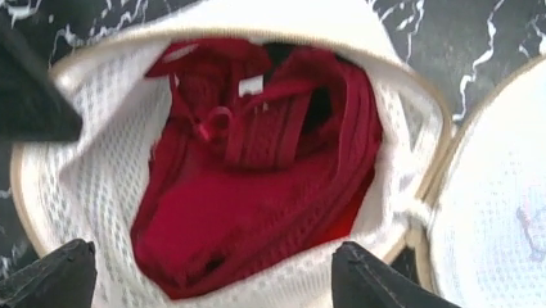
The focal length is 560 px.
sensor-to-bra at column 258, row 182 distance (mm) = 262
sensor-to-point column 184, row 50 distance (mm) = 264
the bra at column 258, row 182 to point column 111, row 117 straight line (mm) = 74
